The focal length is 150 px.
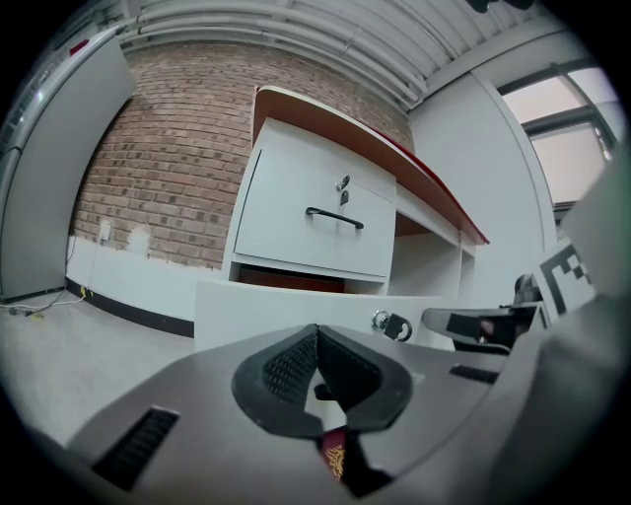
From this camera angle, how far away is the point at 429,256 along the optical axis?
65.1 cm

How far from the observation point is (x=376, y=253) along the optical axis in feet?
0.96

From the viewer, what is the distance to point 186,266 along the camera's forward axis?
1.991 ft

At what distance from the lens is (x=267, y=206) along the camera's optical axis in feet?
0.70

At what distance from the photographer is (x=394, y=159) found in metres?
0.27

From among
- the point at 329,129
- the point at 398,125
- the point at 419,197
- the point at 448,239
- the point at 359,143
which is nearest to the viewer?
the point at 329,129

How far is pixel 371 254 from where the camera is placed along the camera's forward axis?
28.8 centimetres

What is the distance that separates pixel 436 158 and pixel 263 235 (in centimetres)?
184.7

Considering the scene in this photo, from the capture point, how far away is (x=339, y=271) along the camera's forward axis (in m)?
0.26

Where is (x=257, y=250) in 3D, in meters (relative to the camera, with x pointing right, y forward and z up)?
(-0.083, 0.209, 0.002)

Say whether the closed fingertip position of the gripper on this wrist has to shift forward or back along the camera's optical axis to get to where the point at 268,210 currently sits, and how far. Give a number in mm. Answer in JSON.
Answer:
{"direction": "forward", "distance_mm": 106}

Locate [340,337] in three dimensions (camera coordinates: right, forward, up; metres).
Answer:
(0.017, 0.088, -0.056)

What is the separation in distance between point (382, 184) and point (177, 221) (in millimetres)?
891

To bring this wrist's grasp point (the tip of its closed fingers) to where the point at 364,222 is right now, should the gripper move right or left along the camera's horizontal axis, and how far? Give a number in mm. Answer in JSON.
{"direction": "right", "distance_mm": 90}

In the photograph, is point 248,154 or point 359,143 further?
point 248,154

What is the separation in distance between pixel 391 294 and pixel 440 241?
411 mm

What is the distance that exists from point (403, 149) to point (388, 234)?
0.19 meters

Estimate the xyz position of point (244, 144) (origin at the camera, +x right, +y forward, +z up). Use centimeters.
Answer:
(-41.0, 70.8, 62.4)

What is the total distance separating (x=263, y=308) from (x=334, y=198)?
0.22 meters

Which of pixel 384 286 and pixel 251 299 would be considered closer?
pixel 251 299

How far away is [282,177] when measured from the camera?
0.735 ft

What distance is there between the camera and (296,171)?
233mm

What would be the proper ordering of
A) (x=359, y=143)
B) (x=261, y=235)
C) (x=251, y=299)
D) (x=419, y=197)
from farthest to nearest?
(x=419, y=197)
(x=359, y=143)
(x=261, y=235)
(x=251, y=299)

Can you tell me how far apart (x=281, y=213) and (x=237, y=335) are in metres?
0.17

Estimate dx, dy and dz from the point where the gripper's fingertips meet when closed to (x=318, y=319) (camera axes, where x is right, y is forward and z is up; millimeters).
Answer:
(-5, 3, -1)

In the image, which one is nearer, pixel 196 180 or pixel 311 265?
pixel 311 265

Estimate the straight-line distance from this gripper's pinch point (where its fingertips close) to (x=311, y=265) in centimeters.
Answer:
13.5
